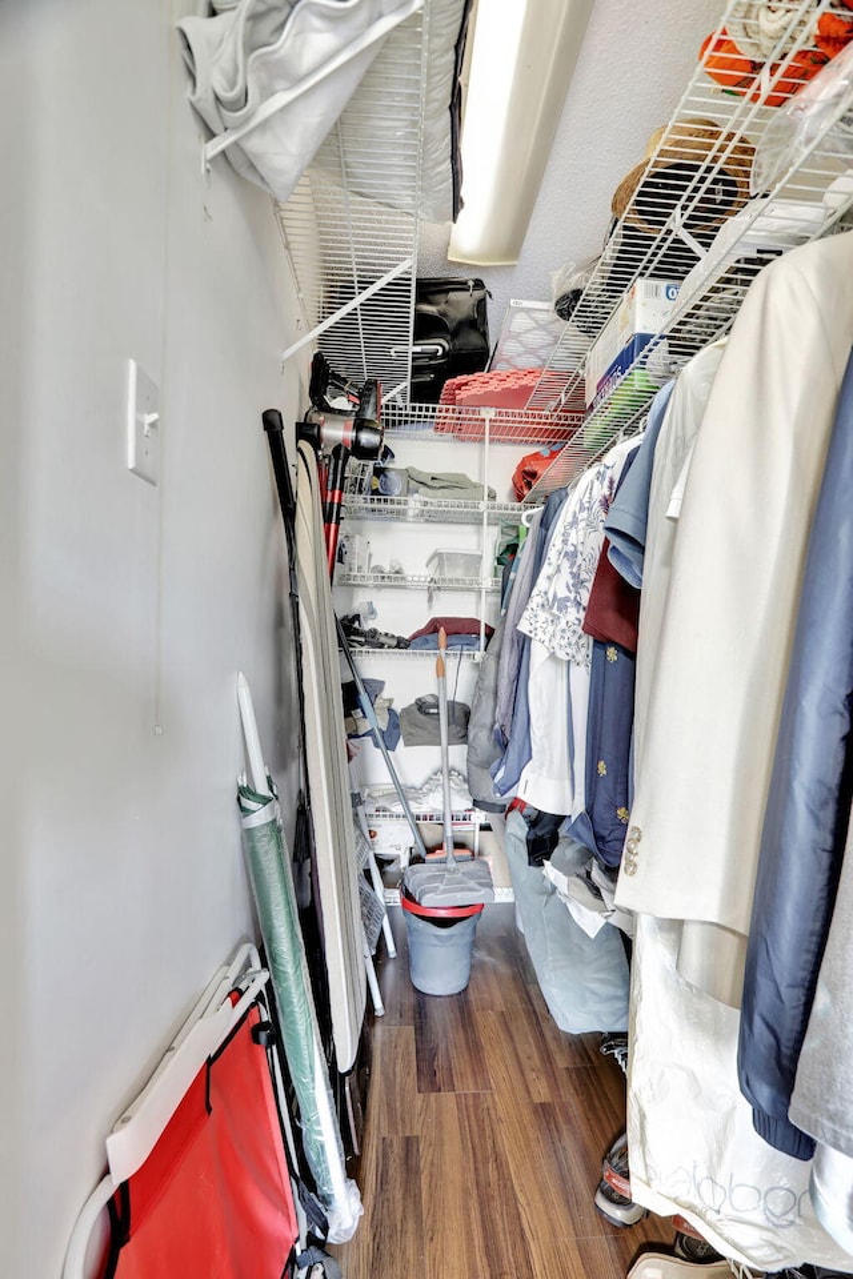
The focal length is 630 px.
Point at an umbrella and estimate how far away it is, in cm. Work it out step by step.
Position in the image: (293, 981)
Edge pixels: (237, 677), (341, 1241)
Size in pixels = sqrt((341 - 237)**2 + (1241 - 677)**2) = 574 px
Physical size ~ 85.6 cm
Depth = focal length * physical size / size in pixels = 630 * 85.6 / 574 = 94.0 cm
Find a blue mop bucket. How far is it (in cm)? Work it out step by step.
Position in the image: (439, 945)
Edge pixels: (435, 906), (444, 994)
Size in pixels = sqrt((444 - 435)**2 + (994 - 906)**2) = 88 px
Physical size ~ 23.2 cm
Depth = focal length * physical size / size in pixels = 630 * 23.2 / 88 = 166.1 cm
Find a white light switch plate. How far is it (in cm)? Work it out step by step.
Position in the image: (143, 424)
Edge pixels: (135, 360), (147, 482)
Size in pixels = sqrt((147 - 135)**2 + (482 - 360)**2) = 123 px
Physical size ~ 12.8 cm
Depth = focal length * physical size / size in pixels = 630 * 12.8 / 123 = 65.6 cm
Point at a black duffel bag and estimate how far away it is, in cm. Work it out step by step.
Position in the image: (447, 333)
Edge pixels: (431, 403), (460, 280)
Size in pixels = sqrt((460 - 431)**2 + (403 - 280)**2) = 126 px
Physical size ~ 32.9 cm
Depth = focal length * physical size / size in pixels = 630 * 32.9 / 126 = 164.5 cm
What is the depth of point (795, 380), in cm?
64.1
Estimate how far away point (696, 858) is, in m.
0.649
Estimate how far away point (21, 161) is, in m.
0.506
